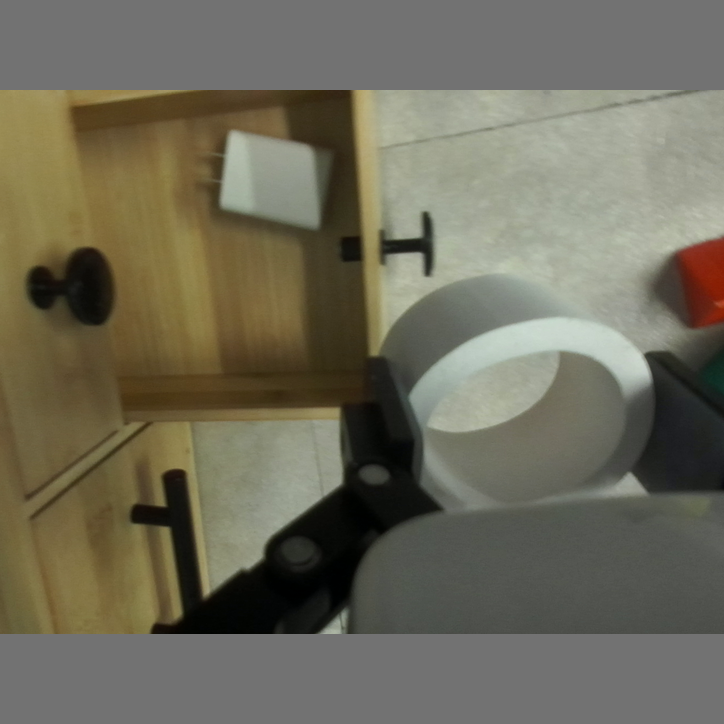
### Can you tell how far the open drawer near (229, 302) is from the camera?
Approximately 324 mm.

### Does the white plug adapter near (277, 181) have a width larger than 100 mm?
No.

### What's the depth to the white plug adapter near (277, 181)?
Approximately 279 mm.

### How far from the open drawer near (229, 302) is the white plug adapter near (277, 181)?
Approximately 75 mm.

